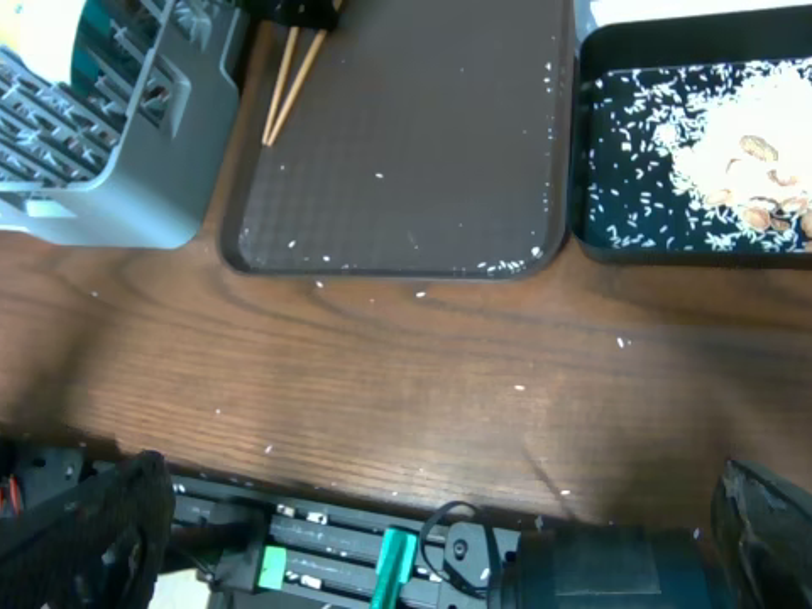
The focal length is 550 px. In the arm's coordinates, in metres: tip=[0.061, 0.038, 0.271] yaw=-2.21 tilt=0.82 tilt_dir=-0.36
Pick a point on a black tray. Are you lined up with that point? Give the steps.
Black tray: pixel (403, 186)
Going straight down, the gripper lands at: (562, 505)
Gap right in the picture ≈ -0.112 m
Gap up in the picture ≈ 0.246 m
Picture right, in the arm's axes = (cos(yaw), sin(yaw)) = (cos(-2.21), sin(-2.21)) = (-0.597, -0.803)
Picture up, in the arm's axes = (-sin(yaw), cos(yaw)) = (0.803, -0.597)
Move = gap right × picture right + gap up × picture up = -0.112 × (-0.597, -0.803) + 0.246 × (0.803, -0.597) = (0.264, -0.057) m
Target = tip + move = (0.061, 0.038) + (0.264, -0.057) = (0.325, -0.019) m
Distance to move = √(0.264² + (-0.057)²) = 0.270 m
Lined up (within 0.02 m)? 0.270 ≥ 0.02, so no
